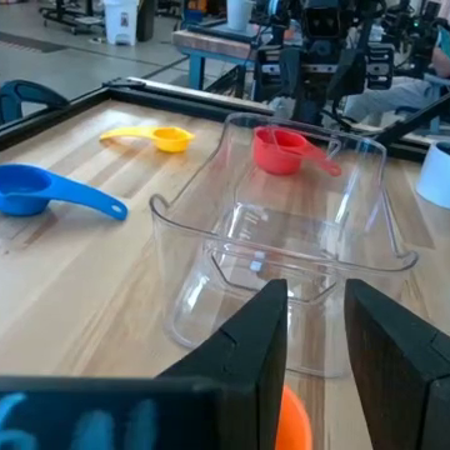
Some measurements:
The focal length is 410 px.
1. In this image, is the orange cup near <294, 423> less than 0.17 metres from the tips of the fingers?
Yes
